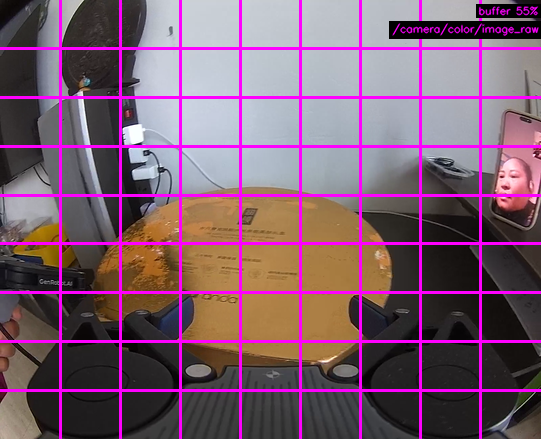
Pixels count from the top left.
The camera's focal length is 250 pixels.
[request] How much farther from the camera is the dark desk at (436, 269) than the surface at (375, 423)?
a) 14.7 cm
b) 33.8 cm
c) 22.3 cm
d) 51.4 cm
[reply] b)
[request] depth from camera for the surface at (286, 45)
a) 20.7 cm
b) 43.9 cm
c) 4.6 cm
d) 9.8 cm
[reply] b)
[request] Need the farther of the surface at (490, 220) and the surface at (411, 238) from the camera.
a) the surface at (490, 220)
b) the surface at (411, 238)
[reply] b)
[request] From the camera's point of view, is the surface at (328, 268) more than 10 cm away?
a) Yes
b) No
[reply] a)
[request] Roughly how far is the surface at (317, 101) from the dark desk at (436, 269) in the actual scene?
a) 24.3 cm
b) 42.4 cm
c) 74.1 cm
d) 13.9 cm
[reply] b)
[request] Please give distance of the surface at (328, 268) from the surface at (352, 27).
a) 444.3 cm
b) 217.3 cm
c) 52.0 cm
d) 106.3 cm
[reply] c)
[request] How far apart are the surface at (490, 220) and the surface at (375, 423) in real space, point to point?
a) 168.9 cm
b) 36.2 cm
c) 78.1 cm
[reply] b)
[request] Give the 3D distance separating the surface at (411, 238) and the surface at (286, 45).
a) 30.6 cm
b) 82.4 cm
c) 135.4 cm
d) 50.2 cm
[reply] d)
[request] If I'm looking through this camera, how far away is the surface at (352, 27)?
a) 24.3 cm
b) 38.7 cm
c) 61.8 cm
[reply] b)
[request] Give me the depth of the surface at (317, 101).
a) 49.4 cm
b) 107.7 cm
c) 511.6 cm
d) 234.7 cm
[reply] a)
